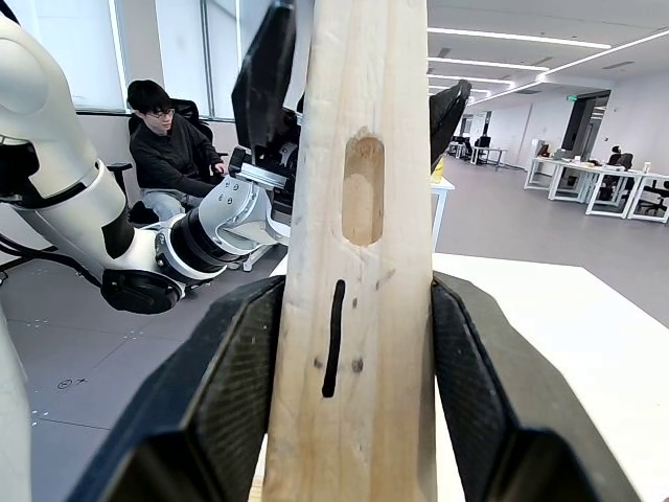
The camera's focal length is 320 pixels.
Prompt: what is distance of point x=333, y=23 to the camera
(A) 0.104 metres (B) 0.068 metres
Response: (A) 0.104 metres

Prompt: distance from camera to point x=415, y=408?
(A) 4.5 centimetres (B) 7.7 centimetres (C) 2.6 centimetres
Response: (B) 7.7 centimetres

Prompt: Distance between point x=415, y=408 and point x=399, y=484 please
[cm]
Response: 1.7 centimetres

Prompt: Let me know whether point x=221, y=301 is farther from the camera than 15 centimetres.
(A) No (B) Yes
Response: (A) No

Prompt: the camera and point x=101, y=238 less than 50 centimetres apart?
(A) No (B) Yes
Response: (B) Yes

